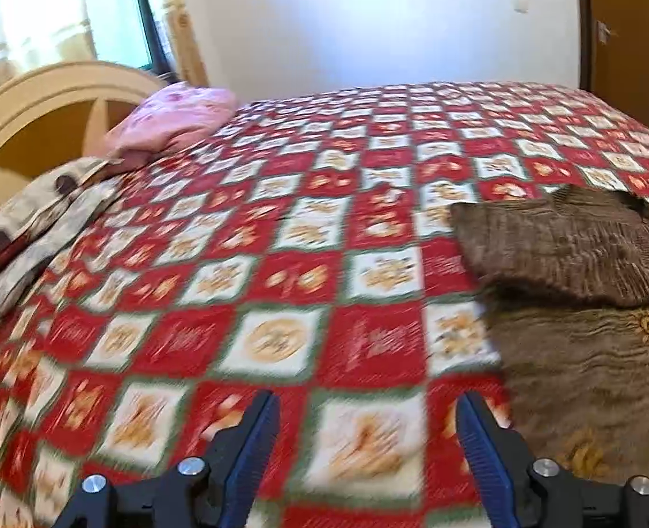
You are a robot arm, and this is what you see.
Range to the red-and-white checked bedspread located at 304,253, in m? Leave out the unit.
0.418
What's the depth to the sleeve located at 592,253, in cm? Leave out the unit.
29.4
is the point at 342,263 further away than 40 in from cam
No.
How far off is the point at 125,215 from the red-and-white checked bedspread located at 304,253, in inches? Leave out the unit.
20.9
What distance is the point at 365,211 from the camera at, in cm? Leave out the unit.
47.6
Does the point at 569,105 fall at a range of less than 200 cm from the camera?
Yes.
